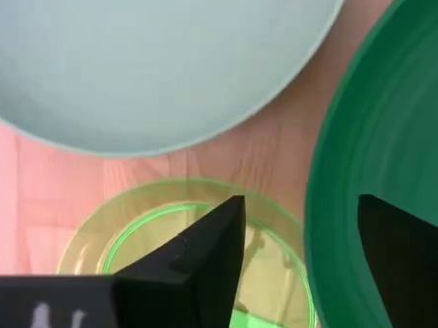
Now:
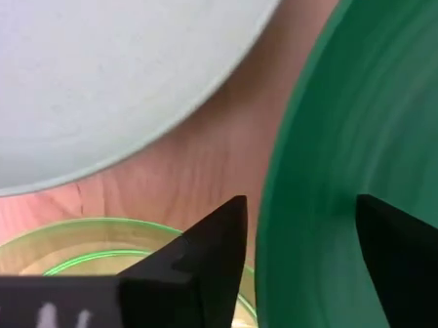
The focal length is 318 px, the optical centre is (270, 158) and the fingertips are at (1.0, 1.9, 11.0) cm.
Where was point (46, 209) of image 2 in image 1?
[143, 171]
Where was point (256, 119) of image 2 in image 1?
[303, 111]
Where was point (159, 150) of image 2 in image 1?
[227, 134]
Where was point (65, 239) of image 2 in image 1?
[156, 197]
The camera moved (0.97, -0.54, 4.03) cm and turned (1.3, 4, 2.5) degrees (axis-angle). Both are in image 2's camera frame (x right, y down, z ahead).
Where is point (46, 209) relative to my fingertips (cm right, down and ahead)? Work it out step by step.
In image 1: (143, 171)
Lens distortion: small
Corrected for the turn = (143, 171) rotated by (-1.3, -4, -2.5) degrees = (117, 185)
Shift in x = 117 − 46 = 71 px
Pixels from centre = 117 − 270 = -153 px
Depth = (focal length × move right − pixels from centre × move ahead) / shift = (318 × 0.97 − (-153) × 4.03) / 71 = (308.46 − (-616.59)) / 71 = 925.05 / 71 = 13.0 cm
Right of the camera = (x − centre x) × depth / focal length = (46 − 270) × 13.0 / 318 = -9.2 cm
Down from the camera = (y − centre y) × depth / focal length = (209 − 158) × 13.0 / 318 = 2.1 cm
From the fingertips = (right, down, depth) − fingertips = (-9.2, 2.1, 13.0) − (1.0, 1.9, 11.0) = (-10.2, 0.2, 2.0) cm
Between the fingers? no
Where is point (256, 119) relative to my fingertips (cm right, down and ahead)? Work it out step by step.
In image 1: (303, 111)
Lens distortion: small
Corrected for the turn = (303, 111) rotated by (-1.3, -4, -2.5) degrees = (279, 118)
Shift in x = 279 − 256 = 23 px
Pixels from centre = 279 − 270 = 9 px
Depth = (focal length × move right − pixels from centre × move ahead) / shift = (318 × 0.97 − 9 × 4.03) / 23 = (308.46 − 36.27) / 23 = 272.19 / 23 = 11.8 cm
Right of the camera = (x − centre x) × depth / focal length = (256 − 270) × 11.8 / 318 = -0.5 cm
Down from the camera = (y − centre y) × depth / focal length = (119 − 158) × 11.8 / 318 = -1.4 cm
From the fingertips = (right, down, depth) − fingertips = (-0.5, -1.4, 11.8) − (1.0, 1.9, 11.0) = (-1.5, -3.3, 0.8) cm
Between the fingers? no
